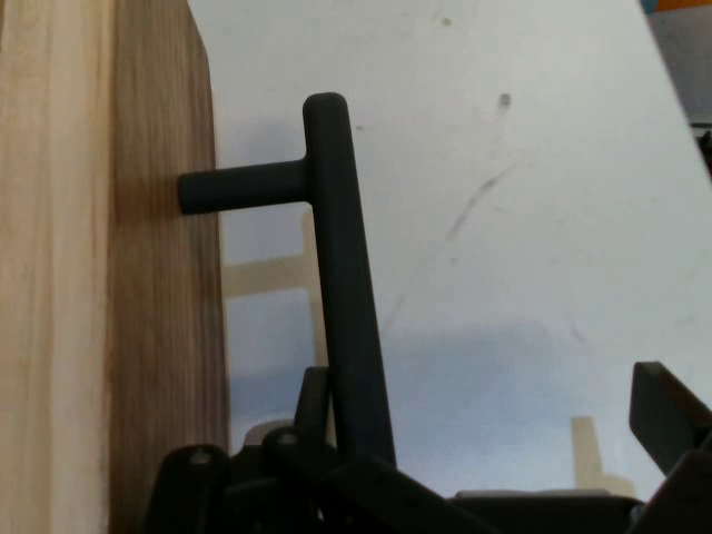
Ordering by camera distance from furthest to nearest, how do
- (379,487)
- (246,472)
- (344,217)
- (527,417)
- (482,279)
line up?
1. (482,279)
2. (527,417)
3. (344,217)
4. (246,472)
5. (379,487)

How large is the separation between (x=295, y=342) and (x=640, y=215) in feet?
0.469

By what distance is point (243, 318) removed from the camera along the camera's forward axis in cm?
25.9

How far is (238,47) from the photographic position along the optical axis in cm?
30.9

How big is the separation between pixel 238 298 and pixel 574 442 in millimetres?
134

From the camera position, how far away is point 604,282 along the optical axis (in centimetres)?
25.5

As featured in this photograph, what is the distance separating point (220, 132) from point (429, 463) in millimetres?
163

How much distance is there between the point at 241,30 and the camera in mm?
312

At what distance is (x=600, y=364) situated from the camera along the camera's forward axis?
24.4 cm

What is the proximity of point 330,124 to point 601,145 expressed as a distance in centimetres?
13.3

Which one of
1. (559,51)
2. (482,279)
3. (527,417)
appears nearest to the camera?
(527,417)

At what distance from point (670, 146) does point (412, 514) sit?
9.01 inches

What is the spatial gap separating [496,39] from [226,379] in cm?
18.9

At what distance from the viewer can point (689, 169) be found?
0.271 meters

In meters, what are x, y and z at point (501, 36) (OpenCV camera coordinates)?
(0.065, -0.103, 0.303)

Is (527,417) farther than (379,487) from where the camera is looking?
Yes

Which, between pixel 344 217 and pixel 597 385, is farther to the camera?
pixel 597 385

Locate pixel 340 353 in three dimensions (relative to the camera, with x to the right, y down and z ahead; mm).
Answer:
(-4, 23, 175)

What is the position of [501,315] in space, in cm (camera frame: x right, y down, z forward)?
(5.4, 1.9, 25.3)

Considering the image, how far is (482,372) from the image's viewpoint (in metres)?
0.245

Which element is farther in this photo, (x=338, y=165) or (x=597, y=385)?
(x=597, y=385)

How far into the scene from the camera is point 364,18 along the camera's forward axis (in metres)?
0.311

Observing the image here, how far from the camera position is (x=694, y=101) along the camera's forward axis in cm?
91.6
